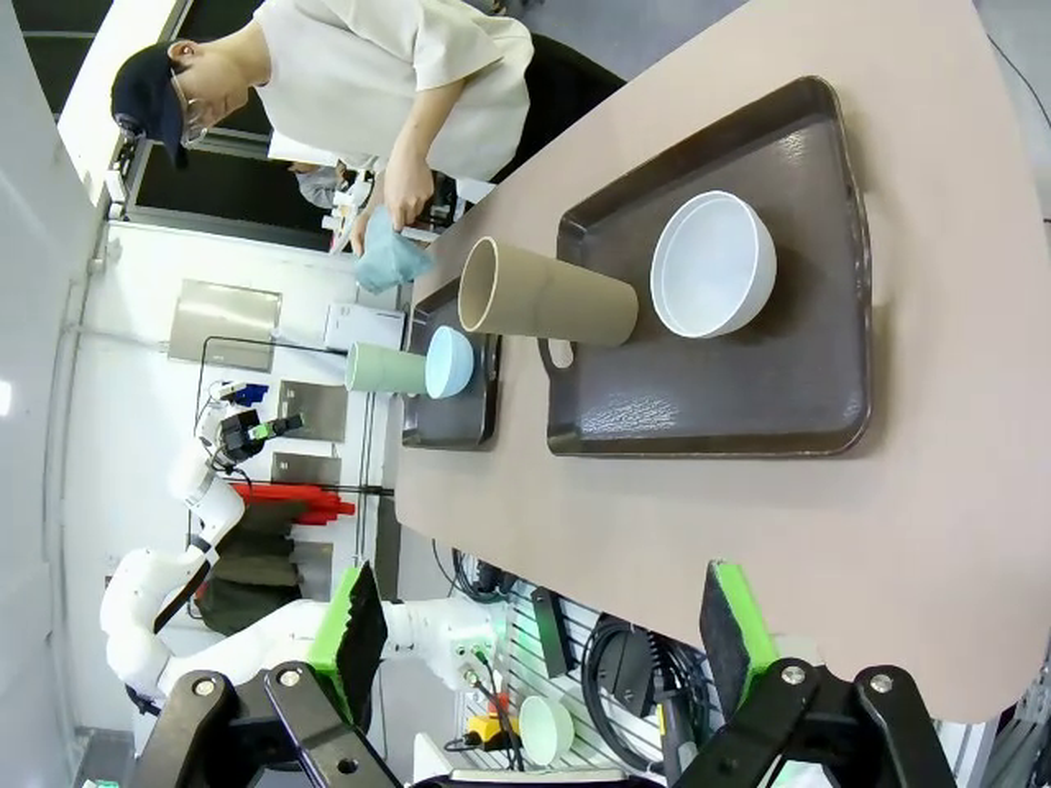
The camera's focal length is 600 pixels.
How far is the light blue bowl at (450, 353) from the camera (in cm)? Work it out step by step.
True size: about 10.2 cm
Edges: (449, 329), (449, 396)
Size in pixels = 396 - 329 = 67 px
Distance from the camera = focal length * true size / size in pixels = 600 * 10.2 / 67 = 91.3 cm
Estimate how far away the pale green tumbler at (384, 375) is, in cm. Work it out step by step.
True size: about 7.4 cm
Edges: (384, 390), (386, 348)
Size in pixels = sqrt((386 - 384)^2 + (390 - 348)^2) = 42 px
Distance from the camera = focal length * true size / size in pixels = 600 * 7.4 / 42 = 105.7 cm
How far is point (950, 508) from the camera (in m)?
0.290
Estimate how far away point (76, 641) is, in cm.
313.4
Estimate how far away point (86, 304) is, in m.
3.287
